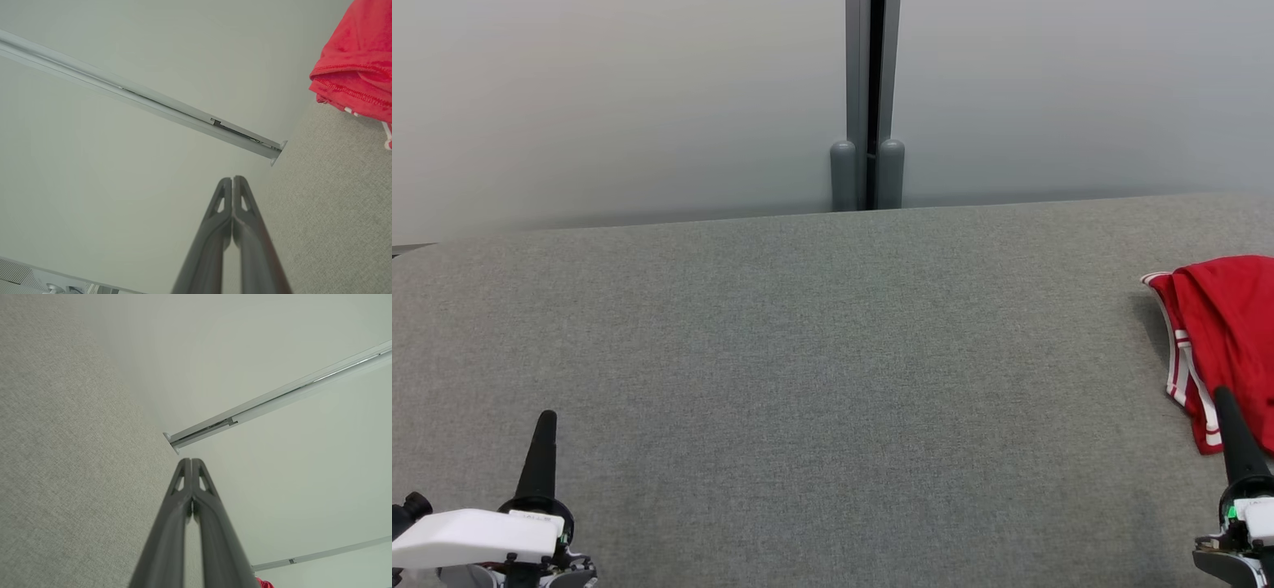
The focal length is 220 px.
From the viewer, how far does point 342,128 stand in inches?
9.95

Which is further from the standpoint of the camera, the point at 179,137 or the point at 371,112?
the point at 179,137

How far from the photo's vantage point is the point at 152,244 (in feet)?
3.369

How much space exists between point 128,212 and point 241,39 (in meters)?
0.797

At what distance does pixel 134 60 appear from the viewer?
2.361 ft

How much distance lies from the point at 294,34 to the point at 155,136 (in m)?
0.552

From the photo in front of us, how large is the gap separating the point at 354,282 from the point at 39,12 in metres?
0.944

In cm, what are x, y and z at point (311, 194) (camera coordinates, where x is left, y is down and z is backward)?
(-14.7, 6.0, -25.8)

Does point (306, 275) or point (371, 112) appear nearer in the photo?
point (371, 112)

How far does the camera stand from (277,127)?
0.730m

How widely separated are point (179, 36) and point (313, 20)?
1.262ft

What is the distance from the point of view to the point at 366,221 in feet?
0.550

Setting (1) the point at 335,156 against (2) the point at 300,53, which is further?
(2) the point at 300,53

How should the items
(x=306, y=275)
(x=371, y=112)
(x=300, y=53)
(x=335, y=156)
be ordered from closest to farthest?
1. (x=371, y=112)
2. (x=306, y=275)
3. (x=335, y=156)
4. (x=300, y=53)

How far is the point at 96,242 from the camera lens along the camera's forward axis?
3.438ft

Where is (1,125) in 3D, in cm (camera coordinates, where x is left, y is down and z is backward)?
(69.1, -7.6, -87.0)

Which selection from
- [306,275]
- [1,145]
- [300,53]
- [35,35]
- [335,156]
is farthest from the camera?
[1,145]

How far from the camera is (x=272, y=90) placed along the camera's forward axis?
26.94 inches

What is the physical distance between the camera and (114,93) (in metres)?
0.766

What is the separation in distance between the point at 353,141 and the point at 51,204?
1.122m

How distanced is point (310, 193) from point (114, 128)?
0.718 m

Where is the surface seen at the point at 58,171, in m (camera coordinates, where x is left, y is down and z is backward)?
(0.531, 0.097, -0.921)

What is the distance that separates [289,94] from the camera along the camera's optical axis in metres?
0.680
